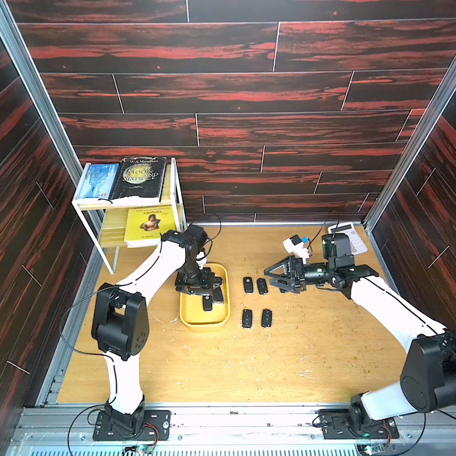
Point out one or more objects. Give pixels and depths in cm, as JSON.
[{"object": "blue book", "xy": [97, 187], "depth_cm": 85.6}, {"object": "black book", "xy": [138, 182], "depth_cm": 86.4}]
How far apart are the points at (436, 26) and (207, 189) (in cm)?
79.3
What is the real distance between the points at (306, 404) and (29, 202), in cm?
98.7
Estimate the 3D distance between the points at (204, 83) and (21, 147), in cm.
54.2
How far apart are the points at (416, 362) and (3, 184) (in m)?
0.97
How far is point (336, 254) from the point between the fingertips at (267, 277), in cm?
19.6
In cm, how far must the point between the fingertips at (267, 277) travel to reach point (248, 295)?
25.5
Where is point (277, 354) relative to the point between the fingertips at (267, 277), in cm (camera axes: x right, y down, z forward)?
4.8, 25.1, 9.9
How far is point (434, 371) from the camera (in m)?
0.43
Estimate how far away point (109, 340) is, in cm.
52.6
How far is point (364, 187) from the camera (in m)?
1.11
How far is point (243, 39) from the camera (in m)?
0.72
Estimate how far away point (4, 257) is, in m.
0.71
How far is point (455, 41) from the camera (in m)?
0.74
